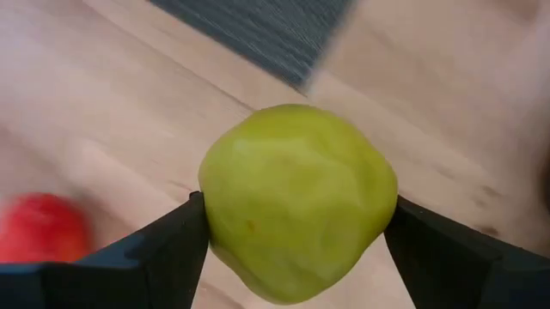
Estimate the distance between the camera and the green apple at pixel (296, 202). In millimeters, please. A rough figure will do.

80

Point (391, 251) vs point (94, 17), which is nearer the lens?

point (391, 251)

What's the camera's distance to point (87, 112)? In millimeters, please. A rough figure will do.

225

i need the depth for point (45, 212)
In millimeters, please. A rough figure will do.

200

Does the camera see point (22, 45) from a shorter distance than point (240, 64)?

nope

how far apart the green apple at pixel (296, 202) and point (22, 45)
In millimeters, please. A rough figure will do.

281

